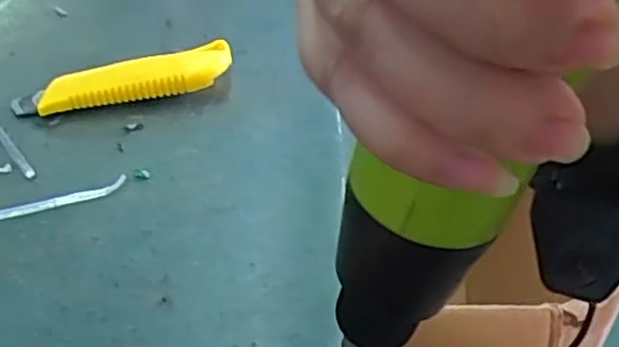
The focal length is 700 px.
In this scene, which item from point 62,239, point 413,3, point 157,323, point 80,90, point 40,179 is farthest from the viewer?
point 80,90

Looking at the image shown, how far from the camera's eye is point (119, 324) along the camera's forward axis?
331 millimetres

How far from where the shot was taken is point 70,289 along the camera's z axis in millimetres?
348

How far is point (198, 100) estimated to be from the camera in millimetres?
476

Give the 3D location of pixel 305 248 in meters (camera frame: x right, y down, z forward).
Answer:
(-0.002, 0.039, 0.365)

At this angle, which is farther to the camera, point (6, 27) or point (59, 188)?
point (6, 27)

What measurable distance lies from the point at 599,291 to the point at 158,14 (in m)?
0.46

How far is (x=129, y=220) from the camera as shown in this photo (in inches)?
15.24

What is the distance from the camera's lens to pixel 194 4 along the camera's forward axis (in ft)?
1.92

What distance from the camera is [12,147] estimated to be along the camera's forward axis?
438 mm

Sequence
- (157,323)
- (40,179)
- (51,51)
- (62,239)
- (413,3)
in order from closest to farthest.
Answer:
(413,3) < (157,323) < (62,239) < (40,179) < (51,51)

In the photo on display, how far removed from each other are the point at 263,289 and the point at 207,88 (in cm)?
18.0

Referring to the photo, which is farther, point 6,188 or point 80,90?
point 80,90

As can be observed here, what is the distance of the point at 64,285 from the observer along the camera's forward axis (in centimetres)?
35.0

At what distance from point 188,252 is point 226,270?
2.6cm

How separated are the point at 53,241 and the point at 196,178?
88mm

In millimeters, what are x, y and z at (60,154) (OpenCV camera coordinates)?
(-157, -12, 433)

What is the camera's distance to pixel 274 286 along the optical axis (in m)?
0.35

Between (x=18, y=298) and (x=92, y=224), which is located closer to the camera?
(x=18, y=298)

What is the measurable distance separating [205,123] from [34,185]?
113mm

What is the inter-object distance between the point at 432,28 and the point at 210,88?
38.0 centimetres

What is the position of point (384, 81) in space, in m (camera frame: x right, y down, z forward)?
(0.013, -0.017, 0.125)

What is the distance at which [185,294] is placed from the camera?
346 mm
